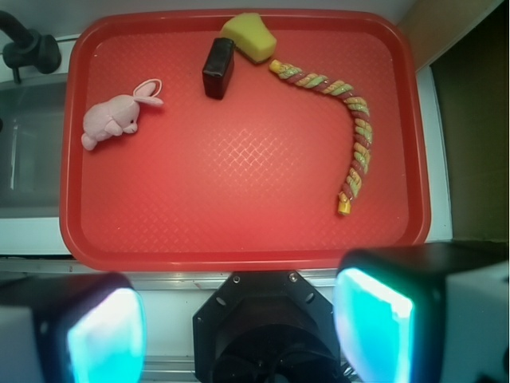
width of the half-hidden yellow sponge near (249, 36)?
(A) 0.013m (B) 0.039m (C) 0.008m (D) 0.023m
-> B
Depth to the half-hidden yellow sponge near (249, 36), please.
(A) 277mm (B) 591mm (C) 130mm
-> A
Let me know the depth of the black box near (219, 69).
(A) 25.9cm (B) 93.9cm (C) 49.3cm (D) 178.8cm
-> A
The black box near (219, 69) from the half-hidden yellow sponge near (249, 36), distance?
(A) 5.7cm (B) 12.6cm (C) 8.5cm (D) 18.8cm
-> A
